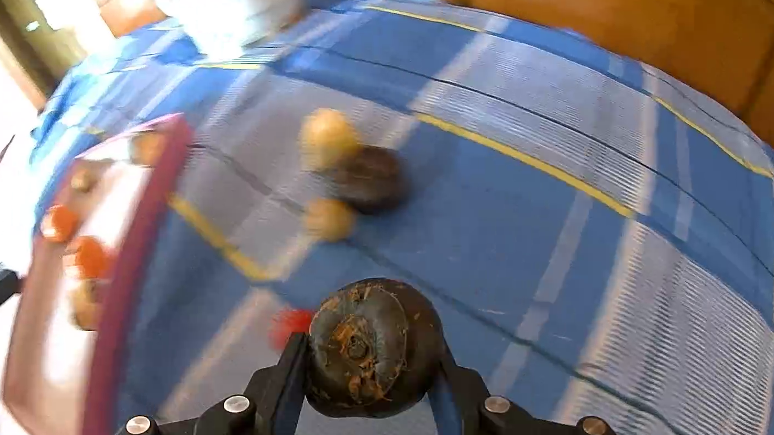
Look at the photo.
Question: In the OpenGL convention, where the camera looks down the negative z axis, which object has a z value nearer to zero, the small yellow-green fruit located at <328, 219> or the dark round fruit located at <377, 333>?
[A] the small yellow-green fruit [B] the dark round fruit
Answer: B

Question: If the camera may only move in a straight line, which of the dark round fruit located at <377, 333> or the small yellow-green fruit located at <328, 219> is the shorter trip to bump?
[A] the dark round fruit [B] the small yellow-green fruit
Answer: A

